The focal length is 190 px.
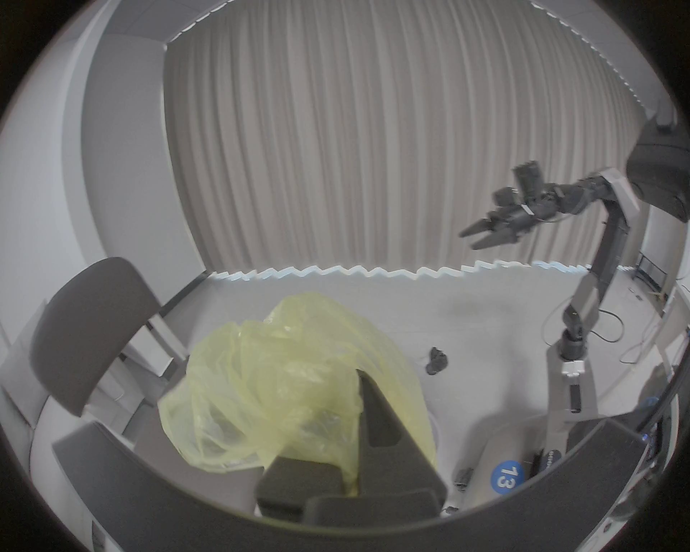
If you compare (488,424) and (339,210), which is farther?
(339,210)

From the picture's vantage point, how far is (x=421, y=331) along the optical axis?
1.009 m

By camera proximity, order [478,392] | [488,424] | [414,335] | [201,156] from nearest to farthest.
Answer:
[488,424] < [478,392] < [414,335] < [201,156]

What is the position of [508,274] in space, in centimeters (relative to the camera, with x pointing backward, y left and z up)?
(-135.3, -146.9, 2.5)

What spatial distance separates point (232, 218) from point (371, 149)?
1.288 metres

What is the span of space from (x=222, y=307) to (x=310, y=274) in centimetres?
83.2

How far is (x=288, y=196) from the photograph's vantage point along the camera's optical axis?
4.512 ft

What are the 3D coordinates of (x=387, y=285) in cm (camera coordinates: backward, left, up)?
(-144.4, -32.8, -6.7)

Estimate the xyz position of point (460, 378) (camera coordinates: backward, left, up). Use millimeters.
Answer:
(-727, -539, -477)

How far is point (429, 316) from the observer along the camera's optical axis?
3.627 feet

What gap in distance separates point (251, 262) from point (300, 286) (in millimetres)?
601

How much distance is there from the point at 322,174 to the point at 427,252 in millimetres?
1038

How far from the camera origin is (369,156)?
1156mm

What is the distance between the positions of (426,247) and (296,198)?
1.123 meters

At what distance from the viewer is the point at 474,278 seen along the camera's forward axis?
1.387 m

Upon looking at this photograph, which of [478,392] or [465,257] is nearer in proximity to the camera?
[478,392]

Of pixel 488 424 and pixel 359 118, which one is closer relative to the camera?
pixel 488 424

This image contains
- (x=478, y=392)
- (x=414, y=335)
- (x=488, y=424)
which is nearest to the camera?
(x=488, y=424)

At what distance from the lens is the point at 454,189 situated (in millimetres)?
1172

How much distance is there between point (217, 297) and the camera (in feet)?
4.990

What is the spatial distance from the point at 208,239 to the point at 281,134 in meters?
1.230

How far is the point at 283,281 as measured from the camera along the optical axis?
5.474 ft

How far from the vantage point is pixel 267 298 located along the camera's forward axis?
1.446 metres
